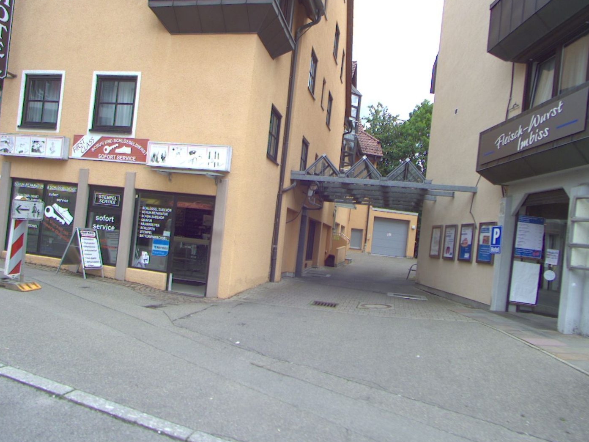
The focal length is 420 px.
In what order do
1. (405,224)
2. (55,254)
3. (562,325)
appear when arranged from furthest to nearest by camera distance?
(405,224)
(55,254)
(562,325)

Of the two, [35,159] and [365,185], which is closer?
[35,159]

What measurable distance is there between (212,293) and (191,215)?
5.75 meters

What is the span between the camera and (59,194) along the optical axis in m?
11.7

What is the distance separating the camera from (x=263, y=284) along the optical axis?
35.4 feet

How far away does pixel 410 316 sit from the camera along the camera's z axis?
810 centimetres

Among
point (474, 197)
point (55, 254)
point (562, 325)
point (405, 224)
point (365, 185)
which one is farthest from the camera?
point (405, 224)

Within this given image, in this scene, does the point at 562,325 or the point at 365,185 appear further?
the point at 365,185

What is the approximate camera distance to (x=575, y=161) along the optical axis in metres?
7.08

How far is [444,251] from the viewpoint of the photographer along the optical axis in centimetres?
1252

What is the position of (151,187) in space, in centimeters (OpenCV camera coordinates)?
(-319, -72, 925)

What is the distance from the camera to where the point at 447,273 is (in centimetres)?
1217

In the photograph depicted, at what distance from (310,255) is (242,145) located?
9.04m

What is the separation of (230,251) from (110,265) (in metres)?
2.96

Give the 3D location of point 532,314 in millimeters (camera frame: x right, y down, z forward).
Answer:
(5099, 1925, 9046)

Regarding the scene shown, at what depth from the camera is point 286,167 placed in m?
11.7

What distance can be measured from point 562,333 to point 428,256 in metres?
6.62

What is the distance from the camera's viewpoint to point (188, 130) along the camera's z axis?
915cm

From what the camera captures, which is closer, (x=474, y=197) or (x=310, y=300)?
(x=310, y=300)

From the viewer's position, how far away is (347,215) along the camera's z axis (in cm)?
2906

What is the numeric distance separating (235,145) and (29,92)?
5627 mm

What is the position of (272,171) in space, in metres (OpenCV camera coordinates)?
(-0.58, -1.23, 10.85)

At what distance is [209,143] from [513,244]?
689cm
